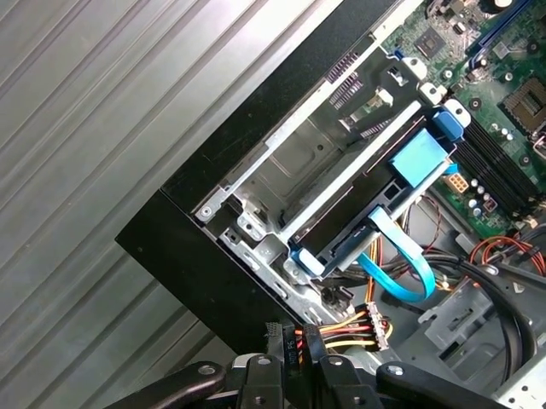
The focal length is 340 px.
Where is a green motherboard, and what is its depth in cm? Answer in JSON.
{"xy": [444, 36], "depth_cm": 31.6}
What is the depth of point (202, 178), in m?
0.166
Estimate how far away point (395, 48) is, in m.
0.315
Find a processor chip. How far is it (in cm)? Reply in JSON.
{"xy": [525, 104], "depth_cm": 32.2}
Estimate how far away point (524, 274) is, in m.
0.282
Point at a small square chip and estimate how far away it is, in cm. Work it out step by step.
Pixel: (429, 43)
Edges: (421, 51), (439, 34)
Span in the image = sqrt((439 - 421)^2 + (51 - 34)^2) = 25 px
Real span ≈ 2.3 cm
Depth = focal length * real span / span in the image = 340 * 2.3 / 25 = 31.3 cm
